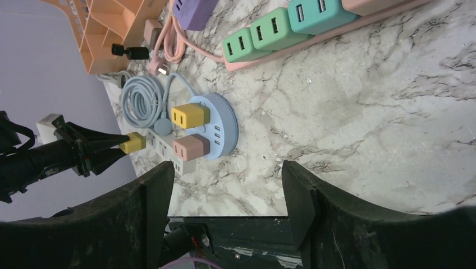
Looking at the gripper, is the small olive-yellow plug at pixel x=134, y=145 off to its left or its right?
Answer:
left
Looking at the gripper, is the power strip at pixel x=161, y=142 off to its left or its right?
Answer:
left
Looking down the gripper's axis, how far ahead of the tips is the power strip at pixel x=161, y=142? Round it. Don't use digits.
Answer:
twenty-four centimetres
